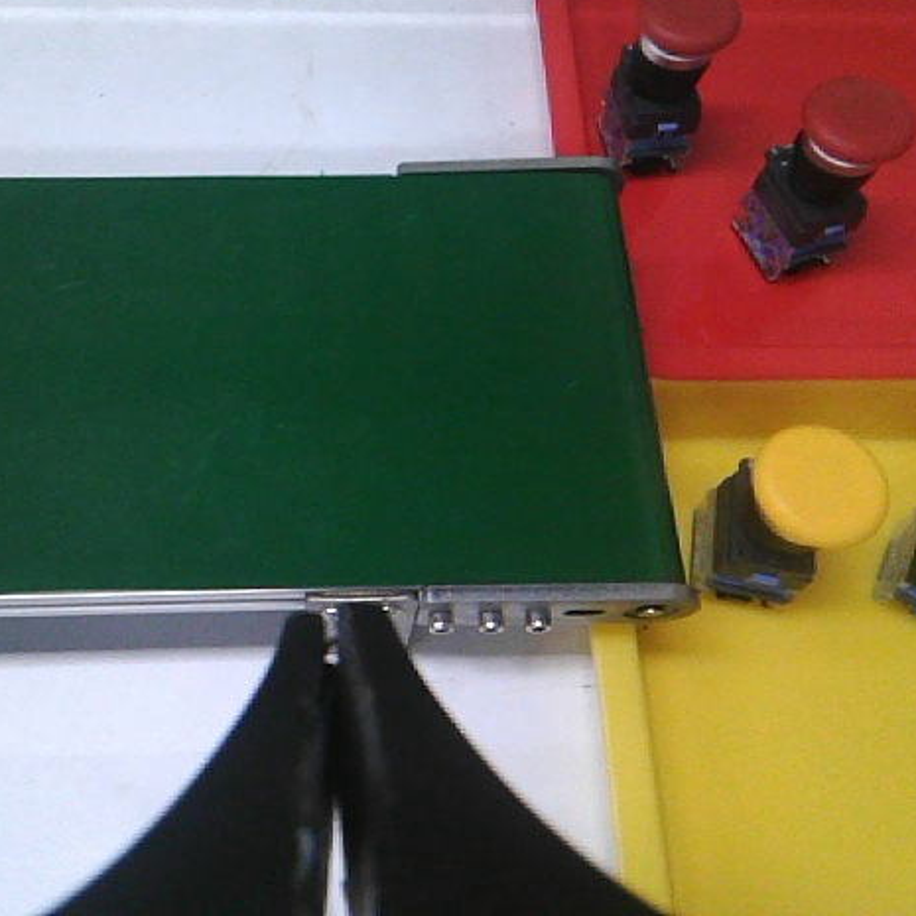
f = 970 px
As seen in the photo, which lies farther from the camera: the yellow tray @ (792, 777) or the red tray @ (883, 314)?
red tray
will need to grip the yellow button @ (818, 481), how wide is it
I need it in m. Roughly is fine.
0.04
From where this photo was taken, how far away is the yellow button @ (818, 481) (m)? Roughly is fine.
0.28
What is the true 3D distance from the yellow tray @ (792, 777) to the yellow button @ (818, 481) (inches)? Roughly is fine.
4
